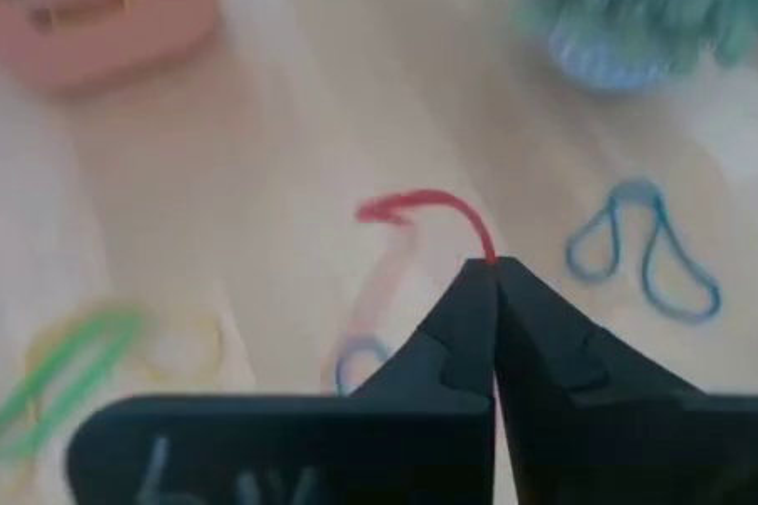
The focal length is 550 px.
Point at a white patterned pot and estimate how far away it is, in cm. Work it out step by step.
Pixel: (586, 59)
Edge pixels: (548, 48), (656, 84)
Size in the image = √((656 − 548)² + (84 − 48)²) = 114 px
Actual size ≈ 6.6 cm
Depth = focal length × actual size / size in the image = 550 × 6.6 / 114 = 31.8 cm
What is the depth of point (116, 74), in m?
0.308
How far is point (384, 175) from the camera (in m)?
0.300
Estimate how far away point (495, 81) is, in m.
0.334
